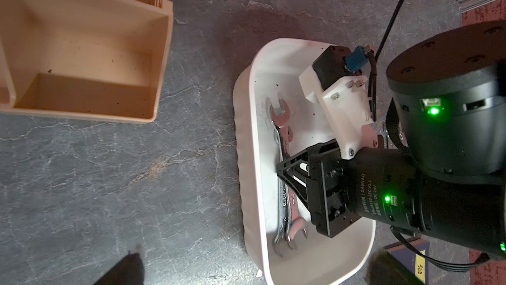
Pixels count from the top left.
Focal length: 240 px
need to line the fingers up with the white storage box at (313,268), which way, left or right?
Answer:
right
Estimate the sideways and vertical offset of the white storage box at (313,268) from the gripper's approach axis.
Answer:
right: 0.067m, then down: 0.169m
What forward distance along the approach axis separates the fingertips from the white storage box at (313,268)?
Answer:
approximately 0.114m
